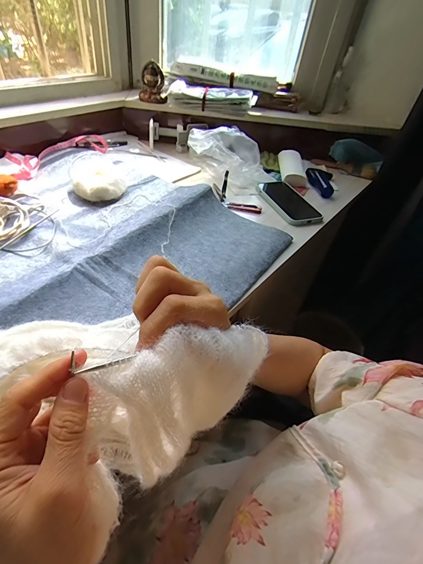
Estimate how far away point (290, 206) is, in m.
0.644
